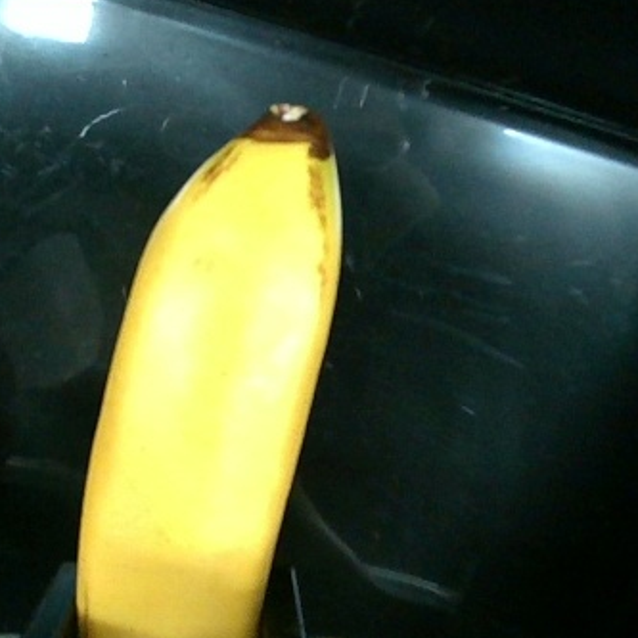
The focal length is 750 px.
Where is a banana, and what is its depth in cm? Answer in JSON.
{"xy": [225, 326], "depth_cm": 12.3}
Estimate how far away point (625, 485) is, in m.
0.194
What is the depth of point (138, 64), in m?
0.177
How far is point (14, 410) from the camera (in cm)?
20.8
